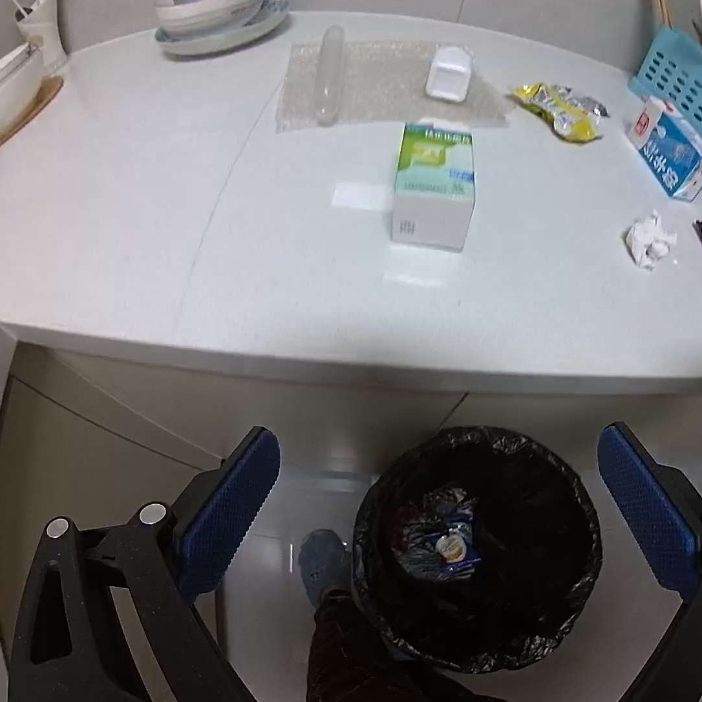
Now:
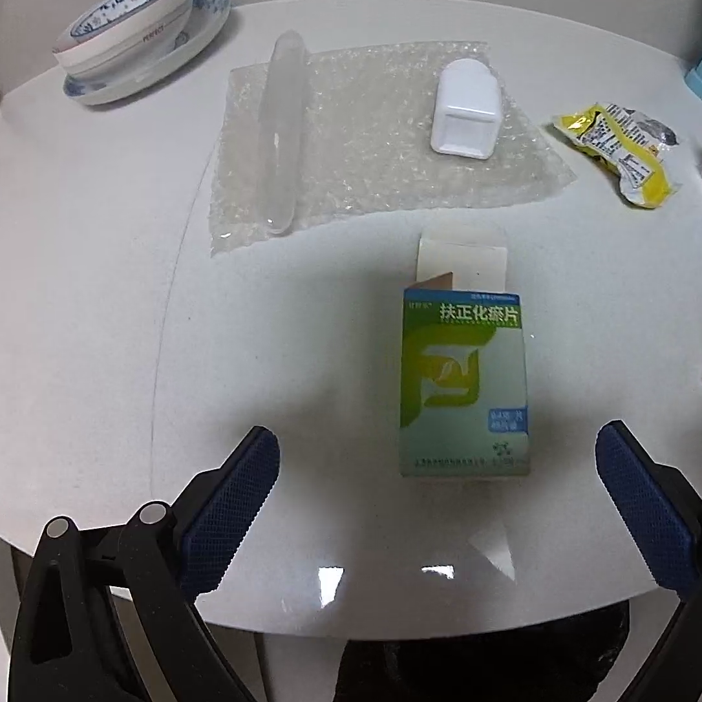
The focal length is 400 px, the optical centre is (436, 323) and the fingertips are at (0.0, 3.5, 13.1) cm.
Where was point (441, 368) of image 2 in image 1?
[423, 152]
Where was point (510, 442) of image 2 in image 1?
[462, 184]
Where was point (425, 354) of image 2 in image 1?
[415, 146]
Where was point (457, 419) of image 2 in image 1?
[430, 171]
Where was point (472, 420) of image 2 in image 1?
[440, 172]
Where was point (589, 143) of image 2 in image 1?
[533, 102]
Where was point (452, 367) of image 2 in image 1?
[430, 152]
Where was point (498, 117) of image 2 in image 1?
[468, 73]
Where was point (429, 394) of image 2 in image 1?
[414, 161]
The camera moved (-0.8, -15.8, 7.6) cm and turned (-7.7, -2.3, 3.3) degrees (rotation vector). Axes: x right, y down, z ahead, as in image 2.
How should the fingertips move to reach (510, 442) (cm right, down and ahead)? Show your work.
In image 1: (462, 184)
Lens distortion: small
Without the rotation = (462, 184) rotated by (7.7, 2.3, -3.3) degrees = (470, 118)
Disparity in y = 118 − 442 = -324 px
Pixels from centre = 118 − 323 = -205 px
Depth = (focal length × move down − pixels from centre × move ahead) ÷ disparity = (400 × (-15.8) − (-205) × 7.6) ÷ (-324) = (-6320 − (-1558)) ÷ (-324) = -4762 ÷ (-324) = 14.7 cm
Right of the camera ≈ 2.8 cm
Down from the camera ≈ 4.6 cm
From the fingertips = (right, down, depth) − fingertips = (2.8, 4.6, 14.7) − (0.0, 3.5, 13.1) = (2.8, 1.1, 1.6) cm
Is that point where the fingertips would close? maybe
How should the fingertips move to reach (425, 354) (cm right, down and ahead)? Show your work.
In image 1: (415, 146)
Lens distortion: too large to triangulate
Depth by eye ≈ 15.0 cm
Right of the camera = (x − centre x) × depth ÷ focal length = (425 − 436) × 15.0 ÷ 400 = -0.4 cm
Down from the camera = (y − centre y) × depth ÷ focal length = (354 − 323) × 15.0 ÷ 400 = 1.2 cm
From the fingertips = (right, down, depth) − fingertips = (-0.4, 1.2, 15.0) − (0.0, 3.5, 13.1) = (-0.4, -2.3, 1.9) cm
Is that point where the fingertips would close? no
